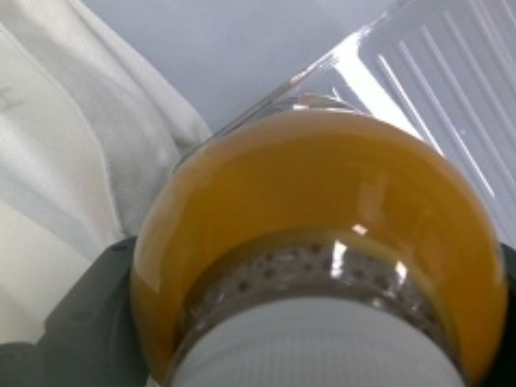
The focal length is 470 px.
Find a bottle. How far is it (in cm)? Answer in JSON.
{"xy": [320, 288], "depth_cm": 6.5}
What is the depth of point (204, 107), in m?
0.203
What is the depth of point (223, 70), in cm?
19.8
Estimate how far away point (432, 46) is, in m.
0.190
